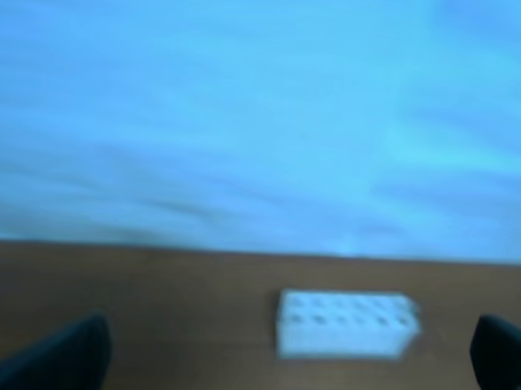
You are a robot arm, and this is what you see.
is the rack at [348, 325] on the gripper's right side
Yes.
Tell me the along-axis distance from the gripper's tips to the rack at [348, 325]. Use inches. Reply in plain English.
That'd be 11.7 inches.
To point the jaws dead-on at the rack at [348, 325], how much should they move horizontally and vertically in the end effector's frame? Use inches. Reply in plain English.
The gripper should go 2.7 inches right and 11.5 inches down.
